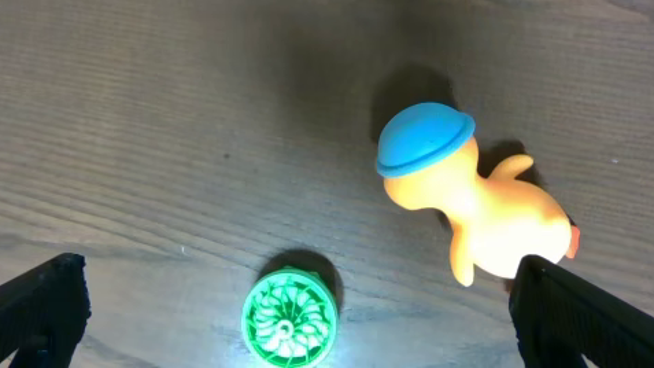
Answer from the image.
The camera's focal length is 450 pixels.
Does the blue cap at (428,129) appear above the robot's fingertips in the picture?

Yes

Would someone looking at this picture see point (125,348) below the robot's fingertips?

Yes

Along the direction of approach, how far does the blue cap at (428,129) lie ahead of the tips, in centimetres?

Roughly 11.9 centimeters

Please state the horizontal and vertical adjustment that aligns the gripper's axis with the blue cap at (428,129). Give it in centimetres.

Right by 6.6 centimeters and down by 2.5 centimeters

